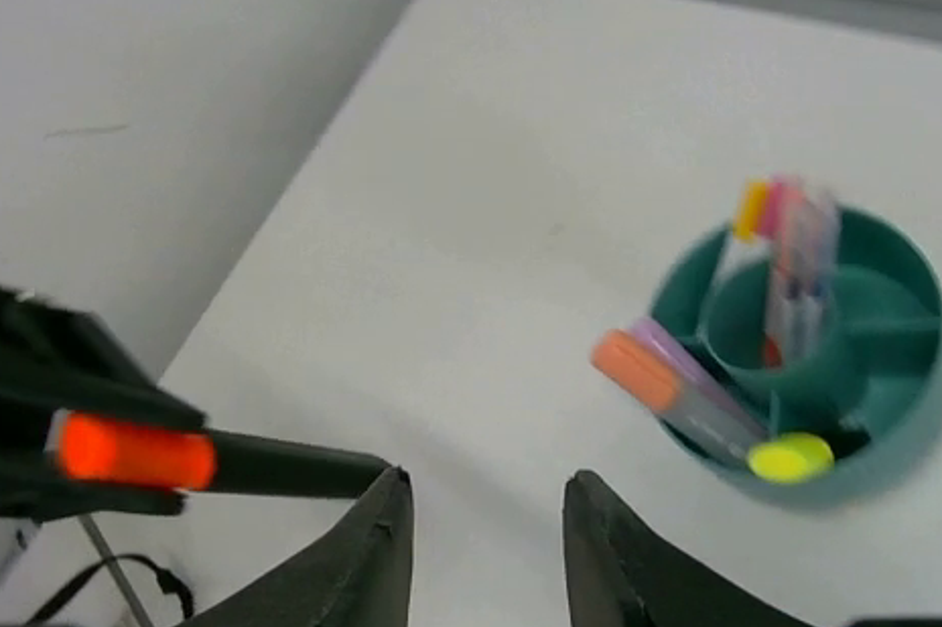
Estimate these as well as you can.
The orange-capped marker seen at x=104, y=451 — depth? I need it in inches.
8 inches.

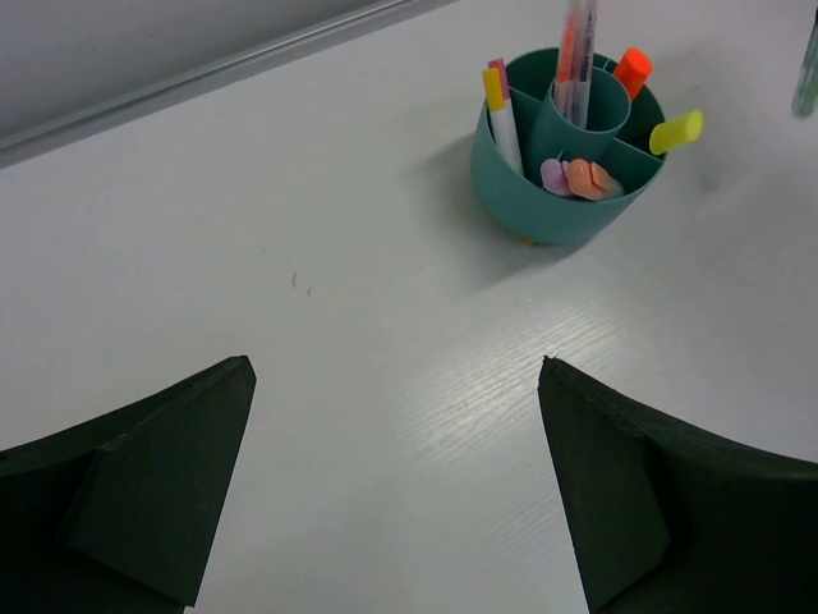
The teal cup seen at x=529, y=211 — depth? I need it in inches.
16 inches.

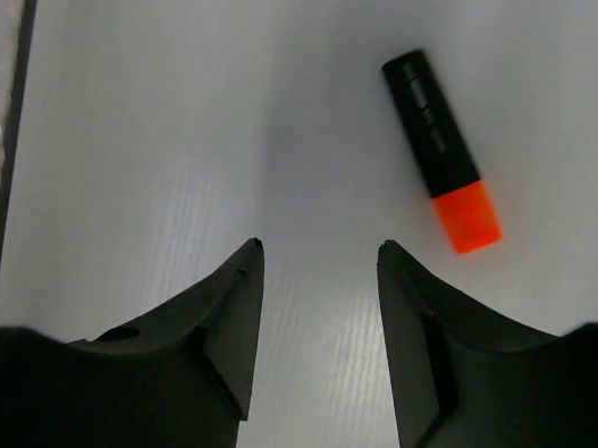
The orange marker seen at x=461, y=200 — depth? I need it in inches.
9 inches.

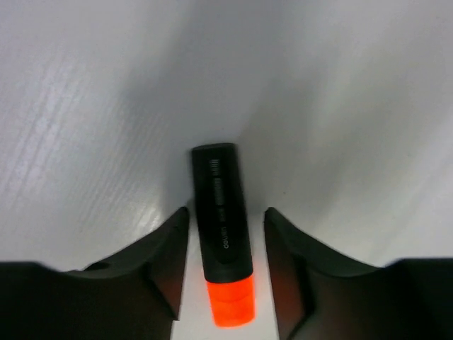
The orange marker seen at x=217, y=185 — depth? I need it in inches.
5 inches.

